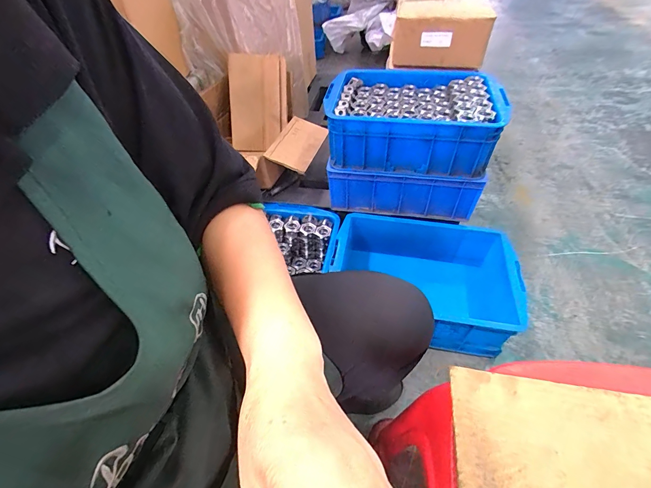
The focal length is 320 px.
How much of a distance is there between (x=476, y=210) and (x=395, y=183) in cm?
49.0

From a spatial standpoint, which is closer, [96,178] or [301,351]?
[96,178]

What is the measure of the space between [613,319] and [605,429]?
0.833 meters

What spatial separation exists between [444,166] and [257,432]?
765 mm

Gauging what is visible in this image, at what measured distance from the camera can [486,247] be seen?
0.865 m

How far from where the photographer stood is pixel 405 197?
35.01 inches

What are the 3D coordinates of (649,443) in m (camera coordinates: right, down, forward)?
(0.251, 0.155, 0.249)

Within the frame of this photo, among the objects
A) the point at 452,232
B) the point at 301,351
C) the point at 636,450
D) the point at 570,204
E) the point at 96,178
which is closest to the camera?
the point at 96,178

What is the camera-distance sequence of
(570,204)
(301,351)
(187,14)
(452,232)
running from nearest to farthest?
(301,351), (452,232), (187,14), (570,204)

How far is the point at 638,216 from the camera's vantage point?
3.675 ft

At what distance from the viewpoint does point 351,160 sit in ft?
2.763

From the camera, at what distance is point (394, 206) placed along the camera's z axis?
36.14 inches

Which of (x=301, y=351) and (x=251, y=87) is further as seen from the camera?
(x=251, y=87)

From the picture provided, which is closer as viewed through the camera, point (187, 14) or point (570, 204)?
point (187, 14)

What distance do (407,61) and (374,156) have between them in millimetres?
494

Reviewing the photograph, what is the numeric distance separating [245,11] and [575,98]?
1826mm

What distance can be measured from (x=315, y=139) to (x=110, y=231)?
36.61 inches

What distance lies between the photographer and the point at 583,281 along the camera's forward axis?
0.946m

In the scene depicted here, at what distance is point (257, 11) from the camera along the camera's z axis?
1.085 m

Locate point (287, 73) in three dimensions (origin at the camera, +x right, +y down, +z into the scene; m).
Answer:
(-0.129, -0.575, 1.081)

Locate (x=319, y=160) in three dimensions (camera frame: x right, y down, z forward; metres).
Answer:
(-0.021, -0.276, 1.062)

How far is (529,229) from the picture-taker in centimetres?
109.2

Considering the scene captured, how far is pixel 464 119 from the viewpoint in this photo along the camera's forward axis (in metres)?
0.733
